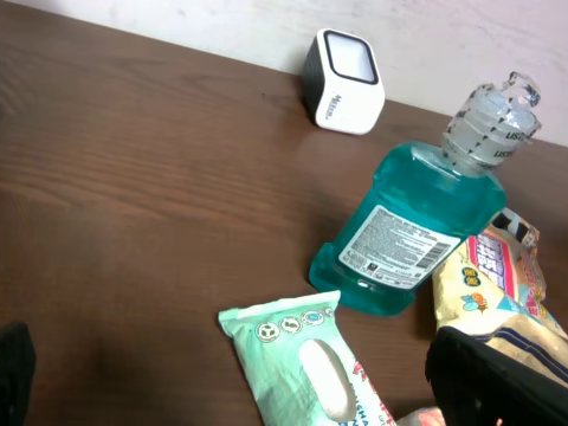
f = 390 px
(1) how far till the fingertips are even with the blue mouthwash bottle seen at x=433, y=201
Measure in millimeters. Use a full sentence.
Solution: Moving straight along its axis, the tool tip reaches the level of the blue mouthwash bottle seen at x=433, y=201 after 132 mm.
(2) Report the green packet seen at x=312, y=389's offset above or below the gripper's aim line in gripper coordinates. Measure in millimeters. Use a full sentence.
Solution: The up/down move of the end effector in its own frame that lines it up with the green packet seen at x=312, y=389 is 101 mm down.
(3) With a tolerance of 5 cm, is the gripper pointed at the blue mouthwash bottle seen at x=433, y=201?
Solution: no
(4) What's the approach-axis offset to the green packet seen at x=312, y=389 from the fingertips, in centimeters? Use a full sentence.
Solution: Along where the gripper points, the separation between its tips and the green packet seen at x=312, y=389 is 7.0 cm.
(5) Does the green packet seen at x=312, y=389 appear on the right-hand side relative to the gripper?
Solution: yes
